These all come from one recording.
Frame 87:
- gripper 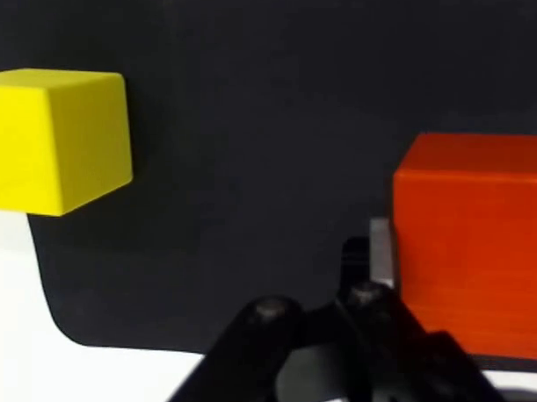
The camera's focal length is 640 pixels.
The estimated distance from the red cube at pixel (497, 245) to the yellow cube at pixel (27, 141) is 18 cm.
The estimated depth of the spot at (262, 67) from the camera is 27 cm.
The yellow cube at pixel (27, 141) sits 25 cm from the camera.
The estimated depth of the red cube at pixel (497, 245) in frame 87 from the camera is 16 cm.
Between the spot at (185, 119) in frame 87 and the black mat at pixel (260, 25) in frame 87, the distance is 5 cm.
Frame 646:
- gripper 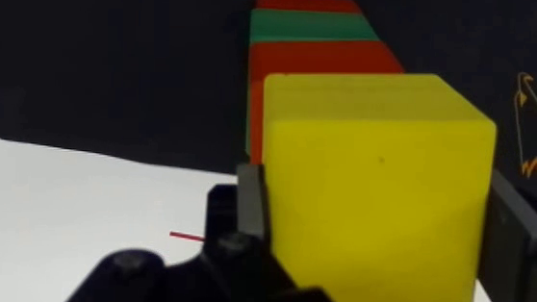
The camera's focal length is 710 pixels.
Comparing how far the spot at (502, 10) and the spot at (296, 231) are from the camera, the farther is the spot at (502, 10).
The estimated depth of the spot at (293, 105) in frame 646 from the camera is 17 cm.
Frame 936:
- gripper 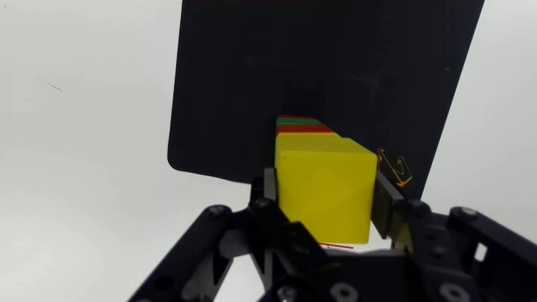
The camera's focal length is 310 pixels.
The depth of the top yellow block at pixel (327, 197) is 16 cm.
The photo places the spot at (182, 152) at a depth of 43 cm.
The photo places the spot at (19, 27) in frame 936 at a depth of 40 cm.
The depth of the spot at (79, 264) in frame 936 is 47 cm.
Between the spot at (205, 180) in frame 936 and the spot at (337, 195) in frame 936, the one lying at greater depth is the spot at (205, 180) in frame 936.
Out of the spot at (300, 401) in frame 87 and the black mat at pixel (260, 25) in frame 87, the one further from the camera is the black mat at pixel (260, 25) in frame 87.
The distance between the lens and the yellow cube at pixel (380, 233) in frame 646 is 16 cm.
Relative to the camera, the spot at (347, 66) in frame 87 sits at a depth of 26 cm.
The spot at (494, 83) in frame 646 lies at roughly 38 cm from the camera.
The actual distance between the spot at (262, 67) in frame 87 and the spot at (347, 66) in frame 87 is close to 4 cm.
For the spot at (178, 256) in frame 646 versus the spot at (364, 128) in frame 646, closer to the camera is the spot at (364, 128) in frame 646.
